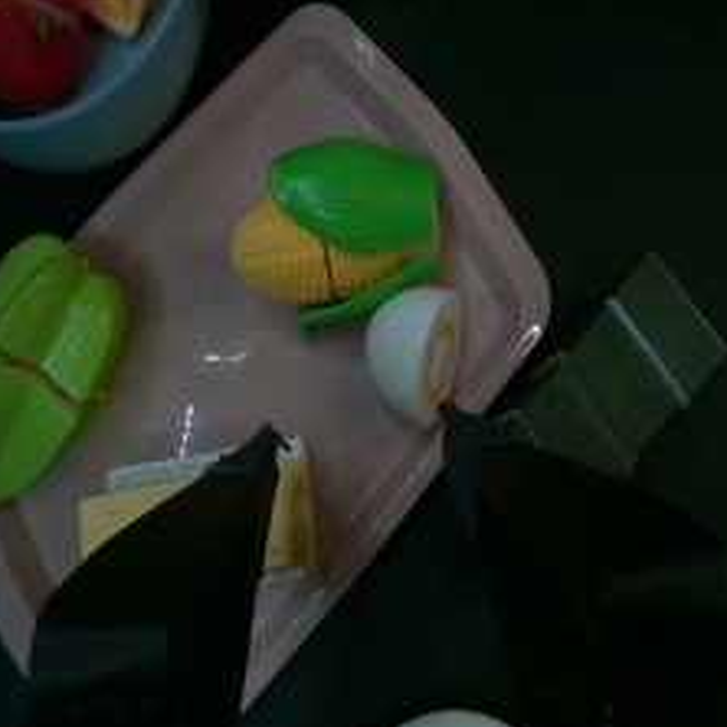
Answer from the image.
depth check: pixel <155, 80> vs pixel <548, 240>, which is farther
pixel <548, 240>

Estimate how far from the lens pixel <607, 345> is. (Unit: inches) No need to be exact. Number only.
6

How far from the camera would you say pixel <299, 384> is (inches)? No need to be exact. Number only.
7

Estimate the distance from the camera to pixel <207, 424>. (Unit: inches) No need to be exact. Number only.
7

